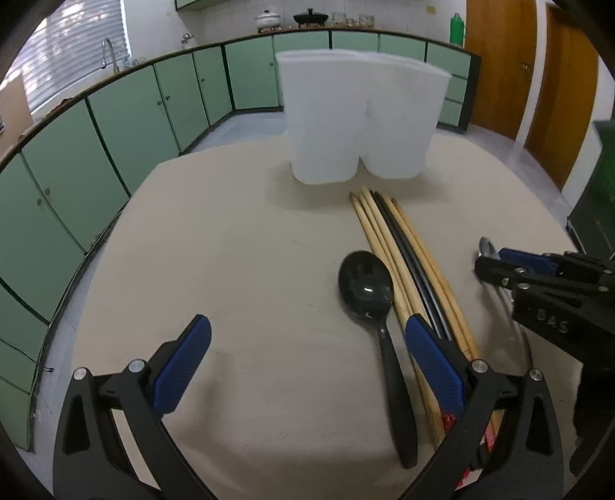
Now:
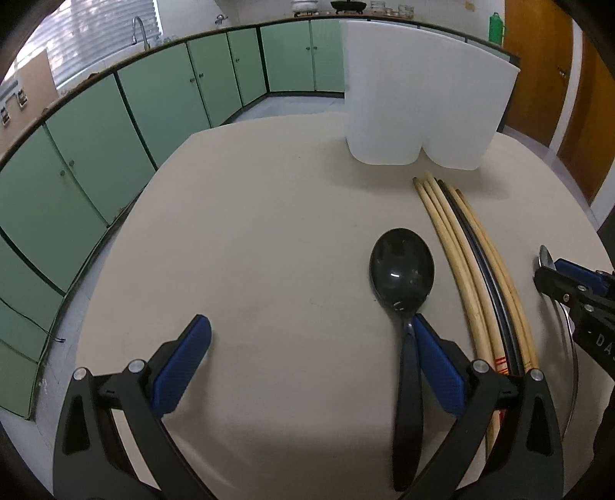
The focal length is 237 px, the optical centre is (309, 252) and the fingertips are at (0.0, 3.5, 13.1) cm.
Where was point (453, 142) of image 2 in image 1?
[389, 155]
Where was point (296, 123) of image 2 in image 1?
[250, 150]
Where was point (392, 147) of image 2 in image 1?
[329, 167]
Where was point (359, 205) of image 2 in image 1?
[299, 224]
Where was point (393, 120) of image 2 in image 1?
[327, 143]
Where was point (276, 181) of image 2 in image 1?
[230, 208]
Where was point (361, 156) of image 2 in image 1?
[302, 177]
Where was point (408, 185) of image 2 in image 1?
[345, 200]
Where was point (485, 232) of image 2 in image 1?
[417, 235]
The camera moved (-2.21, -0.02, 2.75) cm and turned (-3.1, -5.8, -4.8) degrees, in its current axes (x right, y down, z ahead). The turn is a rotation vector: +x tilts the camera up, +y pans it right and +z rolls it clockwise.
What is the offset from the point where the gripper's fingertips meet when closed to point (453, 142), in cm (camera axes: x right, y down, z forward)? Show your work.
Match in image 1: (389, 155)
Lens distortion: too large to triangulate
Depth ≈ 16.3 cm
Right of the camera ≈ 12.6 cm
Down from the camera ≈ -9.6 cm
Offset = (right, down, depth) - fingertips = (12.6, -9.6, 16.3) - (0.0, 3.5, 13.1) = (12.6, -13.1, 3.2) cm
Would closing now pinch that exact spot? no
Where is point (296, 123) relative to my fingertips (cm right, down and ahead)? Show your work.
Match in image 1: (250, 150)
Lens distortion: too large to triangulate
Depth ≈ 25.5 cm
Right of the camera ≈ -1.7 cm
Down from the camera ≈ -15.6 cm
Offset = (right, down, depth) - fingertips = (-1.7, -15.6, 25.5) - (0.0, 3.5, 13.1) = (-1.7, -19.1, 12.4) cm
Would closing now pinch that exact spot? no
